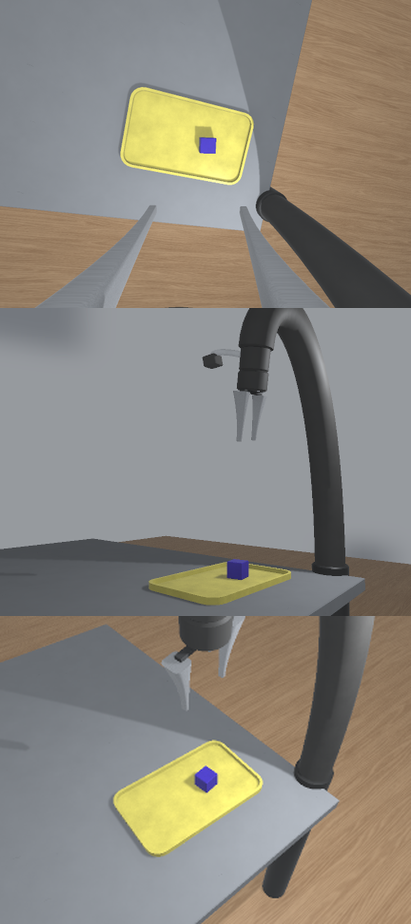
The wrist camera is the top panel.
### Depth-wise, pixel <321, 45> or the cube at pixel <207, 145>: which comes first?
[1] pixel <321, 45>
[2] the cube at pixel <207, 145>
[2] the cube at pixel <207, 145>

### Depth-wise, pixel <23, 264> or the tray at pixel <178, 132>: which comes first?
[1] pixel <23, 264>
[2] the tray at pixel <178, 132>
[2] the tray at pixel <178, 132>

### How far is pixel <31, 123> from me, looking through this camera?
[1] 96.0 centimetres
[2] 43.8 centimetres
[2] 43.8 centimetres

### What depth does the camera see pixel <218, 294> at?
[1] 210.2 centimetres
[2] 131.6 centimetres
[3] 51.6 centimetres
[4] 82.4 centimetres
[2] 131.6 centimetres

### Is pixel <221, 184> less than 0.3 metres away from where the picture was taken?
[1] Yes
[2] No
[2] No

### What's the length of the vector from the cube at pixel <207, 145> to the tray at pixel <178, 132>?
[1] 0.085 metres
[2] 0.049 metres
[1] 0.085 metres

